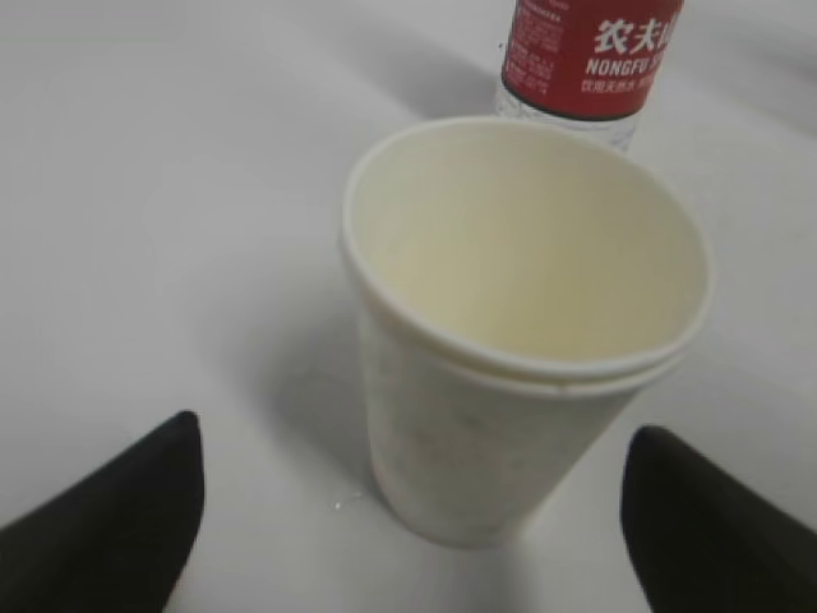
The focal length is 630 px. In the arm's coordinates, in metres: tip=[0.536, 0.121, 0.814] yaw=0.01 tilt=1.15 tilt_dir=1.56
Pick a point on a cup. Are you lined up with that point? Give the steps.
Cup: at (512, 382)
Going straight down, the gripper lands at: (416, 486)
Offset right in the picture ≈ 0.014 m
Offset up in the picture ≈ 0.001 m
Picture right, in the arm's axes = (cos(yaw), sin(yaw)) = (cos(0.01), sin(0.01)) = (1.000, 0.010)
Picture up, in the arm's axes = (-sin(yaw), cos(yaw)) = (-0.010, 1.000)
Move = offset right · picture right + offset up · picture up = 0.014 · (1.000, 0.010) + 0.001 · (-0.010, 1.000) = (0.014, 0.001) m
Target = tip + move = (0.536, 0.121) + (0.014, 0.001) = (0.550, 0.122) m
Distance to move = √(0.014² + 0.001²) = 0.014 m
Lined up (within 0.02 m)? 0.014 < 0.02, so yes
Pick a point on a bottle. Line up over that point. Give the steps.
Bottle: at (582, 58)
Going straight down, the gripper lands at: (416, 486)
Offset right in the picture ≈ 0.063 m
Offset up in the picture ≈ 0.172 m
Picture right, in the arm's axes = (cos(yaw), sin(yaw)) = (cos(0.01), sin(0.01)) = (1.000, 0.010)
Picture up, in the arm's axes = (-sin(yaw), cos(yaw)) = (-0.010, 1.000)
Move = offset right · picture right + offset up · picture up = 0.063 · (1.000, 0.010) + 0.172 · (-0.010, 1.000) = (0.061, 0.173) m
Target = tip + move = (0.536, 0.121) + (0.061, 0.173) = (0.597, 0.294) m
Distance to move = √(0.061² + 0.173²) = 0.183 m
Lined up before moving (within 0.02 m)? 0.183 ≥ 0.02, so no
